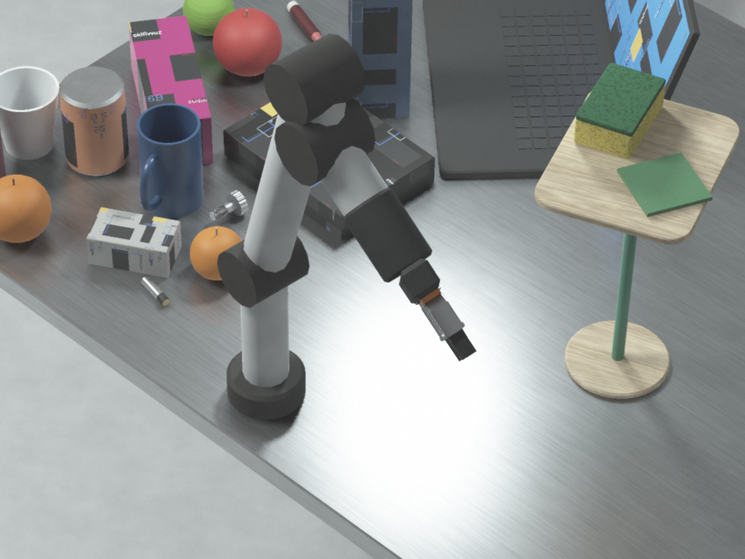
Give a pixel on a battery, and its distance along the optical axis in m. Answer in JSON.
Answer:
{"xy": [155, 291], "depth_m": 2.908}

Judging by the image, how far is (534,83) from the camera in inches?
124.66

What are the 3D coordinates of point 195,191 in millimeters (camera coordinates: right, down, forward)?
(-201, -100, 2999)

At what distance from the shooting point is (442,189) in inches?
119.98

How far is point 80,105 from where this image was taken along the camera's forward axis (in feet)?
9.785

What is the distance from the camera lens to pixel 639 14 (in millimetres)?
3126

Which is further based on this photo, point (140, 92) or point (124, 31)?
point (124, 31)

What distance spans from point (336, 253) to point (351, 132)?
1.806 ft

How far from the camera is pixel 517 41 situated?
10.575ft

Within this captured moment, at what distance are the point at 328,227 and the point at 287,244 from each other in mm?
376

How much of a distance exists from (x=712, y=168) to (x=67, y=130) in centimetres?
79.1

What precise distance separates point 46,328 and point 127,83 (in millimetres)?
982

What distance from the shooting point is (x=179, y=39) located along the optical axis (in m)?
3.127

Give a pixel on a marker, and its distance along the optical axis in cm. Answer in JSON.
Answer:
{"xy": [303, 21], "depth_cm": 324.6}

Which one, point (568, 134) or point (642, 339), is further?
point (642, 339)

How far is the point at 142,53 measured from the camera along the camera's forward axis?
10.197 ft

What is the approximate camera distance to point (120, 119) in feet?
9.901

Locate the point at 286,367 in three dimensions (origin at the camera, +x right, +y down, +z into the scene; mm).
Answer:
(-90, 93, 2770)

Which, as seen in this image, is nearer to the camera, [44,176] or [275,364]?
[275,364]
